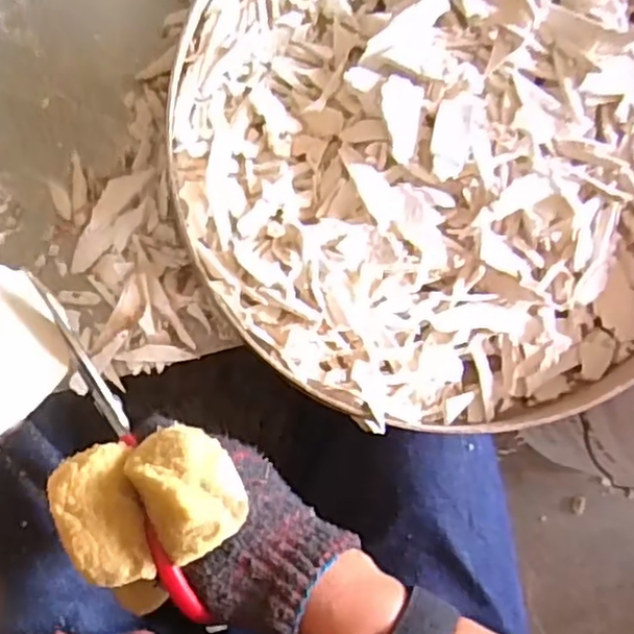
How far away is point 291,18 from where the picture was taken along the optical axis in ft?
1.330

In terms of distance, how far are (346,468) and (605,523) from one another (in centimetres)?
63.4

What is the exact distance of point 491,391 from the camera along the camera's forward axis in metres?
0.407

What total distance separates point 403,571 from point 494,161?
234 millimetres

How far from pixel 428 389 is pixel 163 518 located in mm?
183

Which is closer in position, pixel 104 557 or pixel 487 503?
pixel 104 557

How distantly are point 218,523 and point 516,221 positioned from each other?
0.772ft

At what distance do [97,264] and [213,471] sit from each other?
161 mm

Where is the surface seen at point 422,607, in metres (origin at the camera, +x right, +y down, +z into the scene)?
(0.045, 0.127, 0.305)

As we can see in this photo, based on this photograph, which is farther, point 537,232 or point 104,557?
point 537,232

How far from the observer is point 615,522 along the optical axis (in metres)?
0.938

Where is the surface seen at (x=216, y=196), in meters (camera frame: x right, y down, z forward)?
(-0.055, -0.063, 0.382)

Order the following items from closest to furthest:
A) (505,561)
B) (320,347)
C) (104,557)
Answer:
(104,557)
(320,347)
(505,561)

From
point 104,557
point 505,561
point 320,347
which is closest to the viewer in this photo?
point 104,557

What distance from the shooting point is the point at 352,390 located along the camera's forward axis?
38.8cm

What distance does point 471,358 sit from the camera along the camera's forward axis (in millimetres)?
406

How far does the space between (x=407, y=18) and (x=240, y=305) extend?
173mm

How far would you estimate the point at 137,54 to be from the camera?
0.411m

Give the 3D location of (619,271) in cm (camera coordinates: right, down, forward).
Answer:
(16.2, -2.2, 42.2)

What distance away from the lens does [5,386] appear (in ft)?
1.066

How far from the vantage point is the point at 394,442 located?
1.424 feet

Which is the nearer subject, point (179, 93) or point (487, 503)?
point (179, 93)

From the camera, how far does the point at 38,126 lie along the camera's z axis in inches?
15.73
